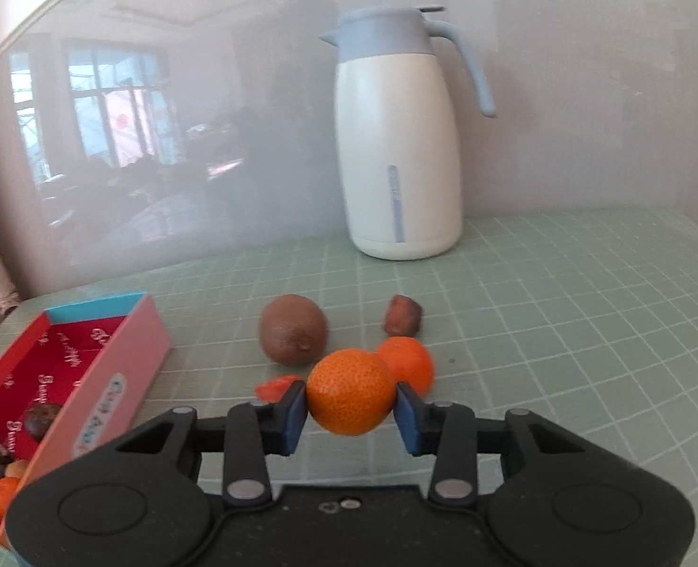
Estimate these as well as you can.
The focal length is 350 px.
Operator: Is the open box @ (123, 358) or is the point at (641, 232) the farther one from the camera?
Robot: The point at (641, 232).
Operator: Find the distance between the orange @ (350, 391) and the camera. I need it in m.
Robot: 0.113 m.
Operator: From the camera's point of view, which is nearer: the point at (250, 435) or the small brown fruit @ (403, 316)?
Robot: The point at (250, 435).
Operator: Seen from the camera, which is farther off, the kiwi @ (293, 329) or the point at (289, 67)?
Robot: The point at (289, 67).
